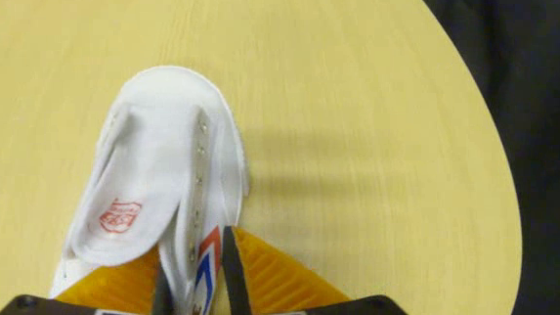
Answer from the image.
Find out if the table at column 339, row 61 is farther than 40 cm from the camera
no
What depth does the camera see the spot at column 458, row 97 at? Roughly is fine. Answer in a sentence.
The depth is 28 cm.
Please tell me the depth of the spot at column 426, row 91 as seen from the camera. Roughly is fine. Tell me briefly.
Around 27 cm.
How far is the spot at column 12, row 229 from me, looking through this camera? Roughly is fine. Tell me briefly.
Roughly 14 cm.
